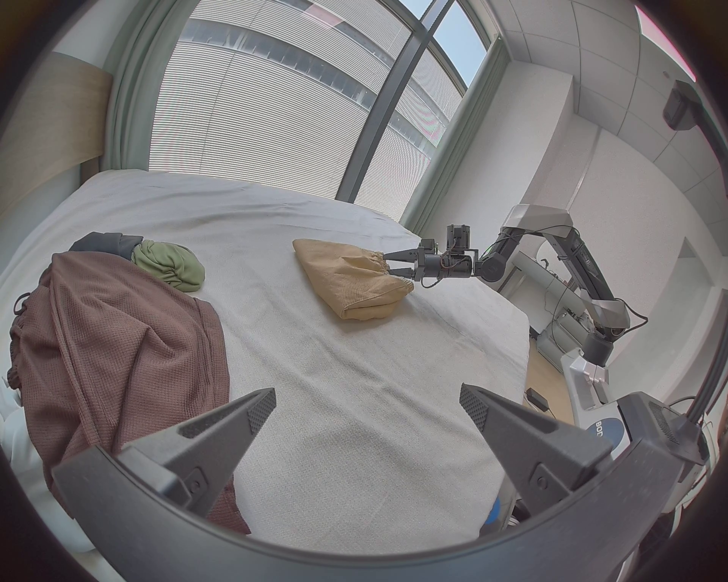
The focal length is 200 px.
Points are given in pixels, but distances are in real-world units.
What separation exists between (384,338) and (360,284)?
111 millimetres

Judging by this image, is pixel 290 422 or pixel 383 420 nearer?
pixel 290 422

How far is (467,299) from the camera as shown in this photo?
692mm

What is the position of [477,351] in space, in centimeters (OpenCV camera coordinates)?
(28.2, 14.9, 43.3)

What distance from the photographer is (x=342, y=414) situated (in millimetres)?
204

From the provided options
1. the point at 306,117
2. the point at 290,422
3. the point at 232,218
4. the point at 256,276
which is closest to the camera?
the point at 290,422

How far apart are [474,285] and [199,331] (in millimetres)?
1063

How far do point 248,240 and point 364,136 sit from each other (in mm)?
1389

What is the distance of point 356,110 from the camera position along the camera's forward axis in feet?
3.646

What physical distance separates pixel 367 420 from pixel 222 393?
165 mm

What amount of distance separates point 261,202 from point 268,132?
66.2cm

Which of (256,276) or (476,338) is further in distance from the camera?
(476,338)

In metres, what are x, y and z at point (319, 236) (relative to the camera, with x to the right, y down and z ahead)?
(-0.141, -0.176, 0.604)

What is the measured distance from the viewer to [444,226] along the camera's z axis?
6.582 feet

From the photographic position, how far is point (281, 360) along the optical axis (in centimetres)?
23.2

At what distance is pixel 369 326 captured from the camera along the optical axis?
358 mm

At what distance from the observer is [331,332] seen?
12.12 inches

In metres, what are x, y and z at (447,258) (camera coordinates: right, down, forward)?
(0.195, -0.076, 0.436)

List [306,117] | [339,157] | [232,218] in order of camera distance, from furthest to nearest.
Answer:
[339,157] → [306,117] → [232,218]

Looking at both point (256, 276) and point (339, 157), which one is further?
point (339, 157)

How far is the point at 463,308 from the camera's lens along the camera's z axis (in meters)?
0.607

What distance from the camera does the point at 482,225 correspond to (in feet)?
5.839

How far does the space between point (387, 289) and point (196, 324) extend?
0.332 metres
